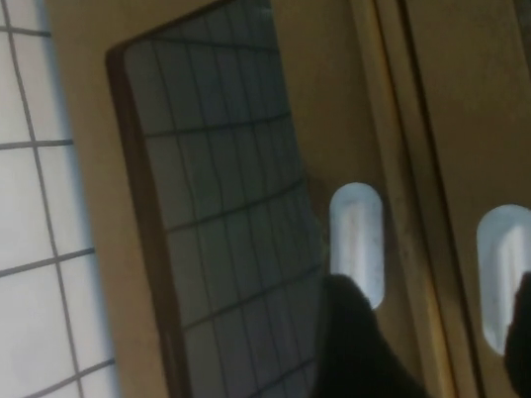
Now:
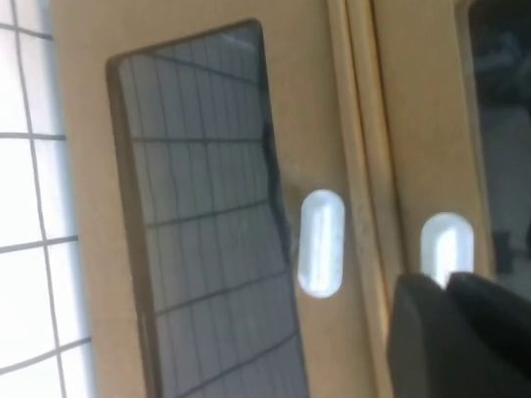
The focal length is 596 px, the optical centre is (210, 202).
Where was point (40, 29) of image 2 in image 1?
[37, 26]
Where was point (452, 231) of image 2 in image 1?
[517, 226]
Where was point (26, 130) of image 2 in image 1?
[28, 138]
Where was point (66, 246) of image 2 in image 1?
[82, 260]
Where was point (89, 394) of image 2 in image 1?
out of view
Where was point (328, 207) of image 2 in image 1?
[362, 204]
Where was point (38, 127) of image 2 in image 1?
[41, 133]
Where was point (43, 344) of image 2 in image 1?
[59, 371]
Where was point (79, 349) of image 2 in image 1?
[102, 373]
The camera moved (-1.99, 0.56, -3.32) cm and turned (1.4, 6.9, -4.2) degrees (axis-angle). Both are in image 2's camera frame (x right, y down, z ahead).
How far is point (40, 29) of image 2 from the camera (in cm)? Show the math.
In image 1: (37, 26)
Lens distortion: small
Without the rotation = (37, 26) rotated by (-1.4, -6.9, 4.2) degrees = (-29, 19)
Disparity in x = -29 − 40 = -69 px
Pixels from centre = -29 − 210 = -239 px
Depth = (focal length × move right − pixels from centre × move ahead) / disparity = (596 × (-1.99) − (-239) × (-3.32)) / (-69) = (-1186.04 − 793.48) / (-69) = -1979.52 / (-69) = 28.7 cm
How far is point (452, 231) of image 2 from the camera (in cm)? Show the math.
In image 1: (517, 226)
Lens distortion: small
Without the rotation = (517, 226) rotated by (-1.4, -6.9, 4.2) degrees = (429, 258)
Disparity in y = 258 − 231 = 27 px
Pixels from centre = 258 − 202 = 56 px
Depth = (focal length × move down − pixels from centre × move ahead) / disparity = (596 × 0.56 − 56 × (-3.32)) / 27 = (333.76 − (-185.92)) / 27 = 519.68 / 27 = 19.2 cm
